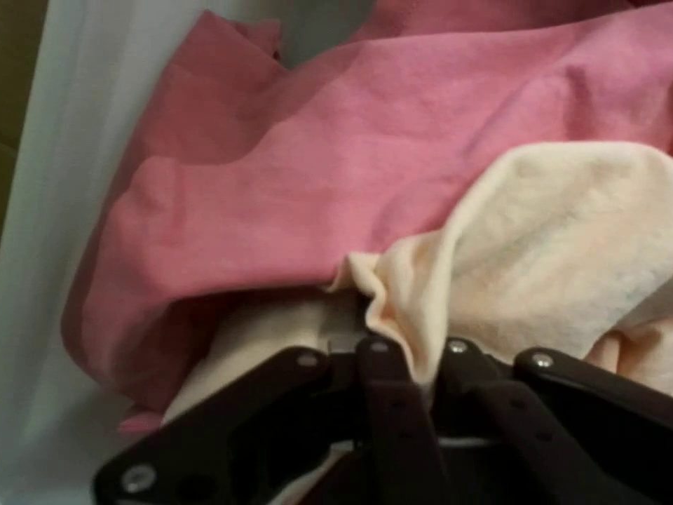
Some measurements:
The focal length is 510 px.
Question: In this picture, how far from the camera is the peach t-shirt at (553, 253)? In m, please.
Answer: ~0.151m

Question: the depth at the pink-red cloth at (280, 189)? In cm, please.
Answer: ~15.5cm

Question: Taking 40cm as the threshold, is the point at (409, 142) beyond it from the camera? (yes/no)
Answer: No

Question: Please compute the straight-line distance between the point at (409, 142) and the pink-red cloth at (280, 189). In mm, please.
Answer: ~44mm

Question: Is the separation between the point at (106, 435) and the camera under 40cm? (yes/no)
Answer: Yes

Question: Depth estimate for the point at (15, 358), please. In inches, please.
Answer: ~7.7in

